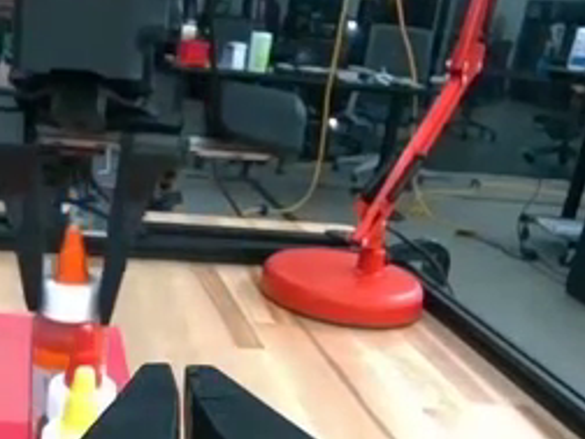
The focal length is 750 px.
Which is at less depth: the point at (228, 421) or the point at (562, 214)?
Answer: point at (228, 421)
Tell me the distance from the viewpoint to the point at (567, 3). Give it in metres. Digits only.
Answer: 4.19
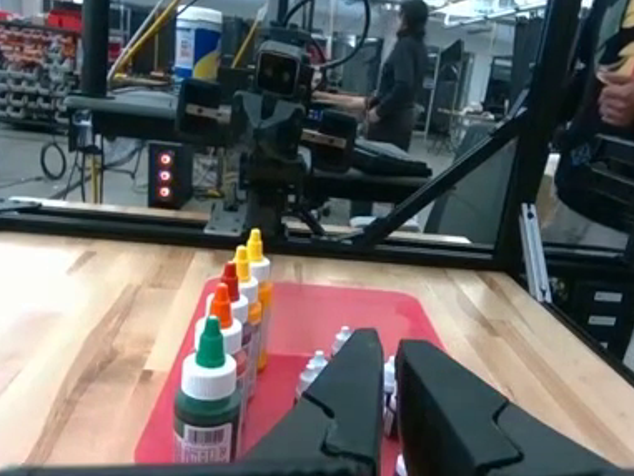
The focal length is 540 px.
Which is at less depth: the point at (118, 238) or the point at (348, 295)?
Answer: point at (348, 295)
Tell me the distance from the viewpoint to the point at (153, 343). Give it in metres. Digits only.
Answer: 0.46
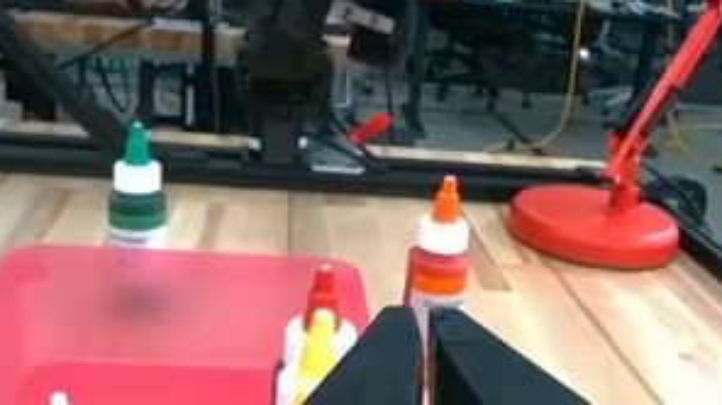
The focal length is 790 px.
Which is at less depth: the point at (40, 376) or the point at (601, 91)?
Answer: point at (40, 376)
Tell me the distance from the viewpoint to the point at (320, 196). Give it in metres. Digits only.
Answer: 0.77
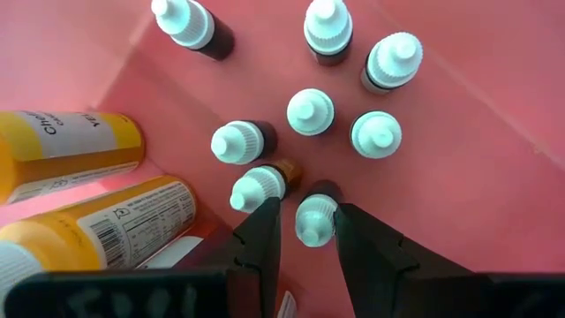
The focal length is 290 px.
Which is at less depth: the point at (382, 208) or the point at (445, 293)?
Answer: point at (445, 293)
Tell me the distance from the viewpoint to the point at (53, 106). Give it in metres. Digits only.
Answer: 0.17
